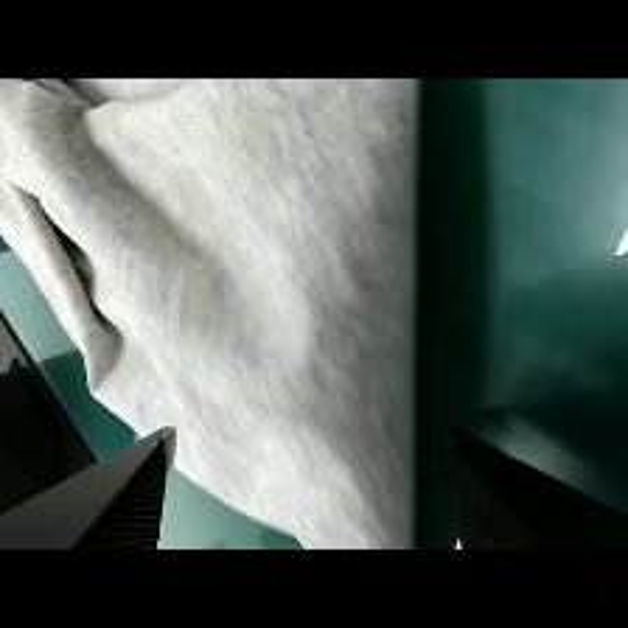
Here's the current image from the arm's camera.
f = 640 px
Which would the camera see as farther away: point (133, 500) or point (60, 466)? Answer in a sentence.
Of point (133, 500) and point (60, 466), the one with the larger depth is point (60, 466).
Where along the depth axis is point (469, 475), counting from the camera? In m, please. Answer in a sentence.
The estimated depth of point (469, 475) from the camera is 0.139 m.
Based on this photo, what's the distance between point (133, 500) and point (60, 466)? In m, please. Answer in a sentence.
A string stretched from point (133, 500) to point (60, 466) would measure 0.437 m.
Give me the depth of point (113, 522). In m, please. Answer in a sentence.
The depth of point (113, 522) is 0.130 m.
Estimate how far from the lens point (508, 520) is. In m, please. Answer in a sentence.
Point (508, 520) has a depth from the camera of 0.128 m.
